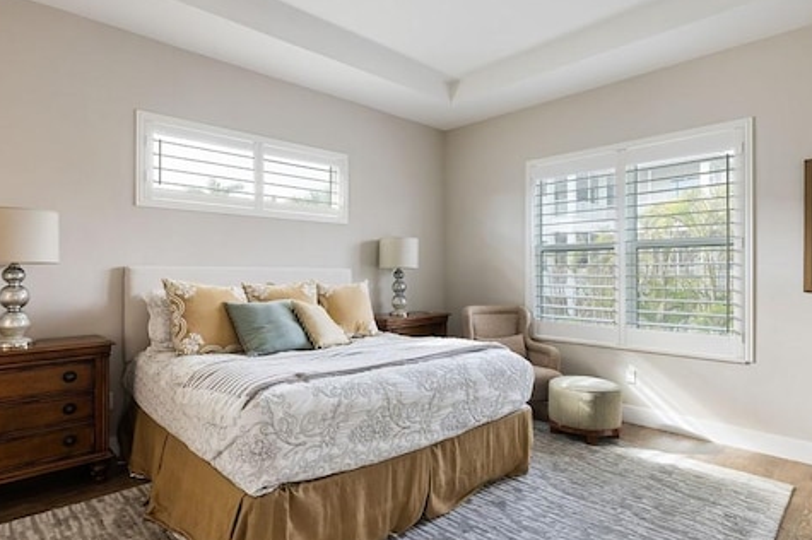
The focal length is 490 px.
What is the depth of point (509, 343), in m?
4.254
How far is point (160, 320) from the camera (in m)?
2.973
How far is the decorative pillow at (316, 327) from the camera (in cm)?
303.7
